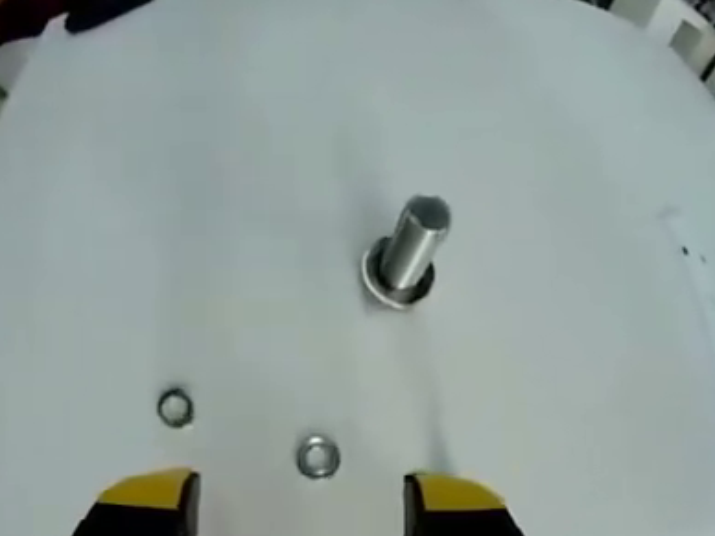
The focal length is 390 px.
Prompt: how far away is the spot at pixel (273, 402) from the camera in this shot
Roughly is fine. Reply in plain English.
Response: About 166 millimetres.

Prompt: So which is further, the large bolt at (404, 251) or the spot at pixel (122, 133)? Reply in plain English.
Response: The spot at pixel (122, 133) lies farther out.

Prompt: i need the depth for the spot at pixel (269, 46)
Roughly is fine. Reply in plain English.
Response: It's 284 millimetres away.

